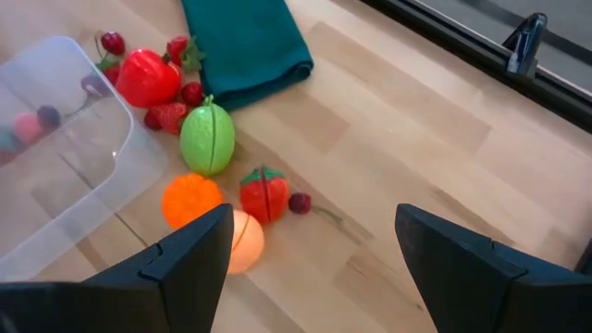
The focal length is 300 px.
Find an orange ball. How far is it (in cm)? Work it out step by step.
Position in the image: (191, 197)
Edge pixels: (162, 212), (213, 182)
Span in pixels = √((213 - 162)² + (212 - 182)²) = 59 px
Actual span ≈ 4.9 cm
Distance = focal length × actual span / span in pixels = 300 × 4.9 / 59 = 24.9 cm
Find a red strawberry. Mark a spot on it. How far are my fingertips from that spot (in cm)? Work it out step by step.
Where the fingertips would meet: at (324, 217), depth ≈ 10.9 cm
Red strawberry: at (171, 112), depth ≈ 29.2 cm
Forward = object depth - fingertip depth = 29.2 - 10.9 = 18.3 cm
Right of the fingertips ≈ -13.1 cm
Down from the fingertips ≈ -7.1 cm
Distance = √(forward² + right² + down²) = √(18.3² + (-13.1)² + (-7.1)²) = 23.6 cm
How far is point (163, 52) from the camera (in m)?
0.349
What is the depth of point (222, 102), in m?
0.312
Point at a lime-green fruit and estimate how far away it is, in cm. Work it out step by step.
Position in the image: (208, 128)
Edge pixels: (186, 161), (230, 117)
Span in pixels = √((230 - 186)² + (161 - 117)²) = 62 px
Actual span ≈ 5.6 cm
Distance = focal length × actual span / span in pixels = 300 × 5.6 / 62 = 27.1 cm
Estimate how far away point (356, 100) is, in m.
0.317
